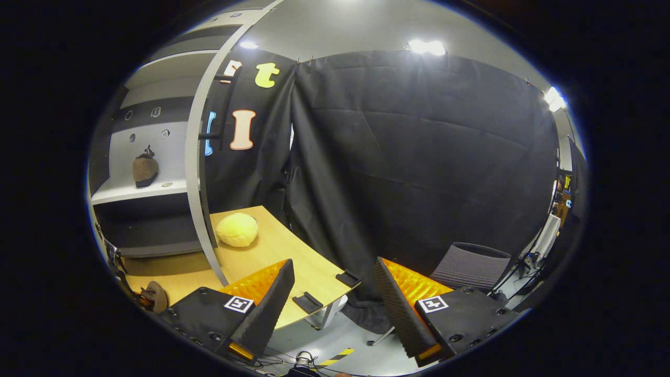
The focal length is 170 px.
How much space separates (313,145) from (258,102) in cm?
52.9

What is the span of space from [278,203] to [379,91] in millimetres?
1058

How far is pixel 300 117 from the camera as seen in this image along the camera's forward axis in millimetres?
992

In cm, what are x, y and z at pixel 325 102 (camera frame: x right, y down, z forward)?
(-6.1, -61.7, 87.2)

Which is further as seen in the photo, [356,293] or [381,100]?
[356,293]

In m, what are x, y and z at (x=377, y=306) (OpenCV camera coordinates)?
(0.414, 1.273, 1.226)

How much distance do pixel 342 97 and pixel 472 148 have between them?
75.3 cm

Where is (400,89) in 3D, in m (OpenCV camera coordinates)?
(0.326, -0.587, 0.639)

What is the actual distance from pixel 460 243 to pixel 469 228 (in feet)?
0.358

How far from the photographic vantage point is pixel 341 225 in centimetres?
100.9

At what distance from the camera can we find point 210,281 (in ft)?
1.083

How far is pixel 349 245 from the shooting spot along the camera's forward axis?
1.017 metres

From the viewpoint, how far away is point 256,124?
36.64 inches

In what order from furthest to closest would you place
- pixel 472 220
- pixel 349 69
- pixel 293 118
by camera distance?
pixel 293 118 > pixel 349 69 > pixel 472 220

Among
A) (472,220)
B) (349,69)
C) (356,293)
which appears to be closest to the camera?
(472,220)

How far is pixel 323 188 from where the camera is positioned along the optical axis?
97.7 centimetres

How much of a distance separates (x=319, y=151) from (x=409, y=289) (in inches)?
37.89

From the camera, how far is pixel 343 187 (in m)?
0.958

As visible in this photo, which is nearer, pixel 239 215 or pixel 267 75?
pixel 239 215

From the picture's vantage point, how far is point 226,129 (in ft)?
2.470

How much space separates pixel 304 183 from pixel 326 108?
555 millimetres

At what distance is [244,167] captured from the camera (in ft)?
3.135
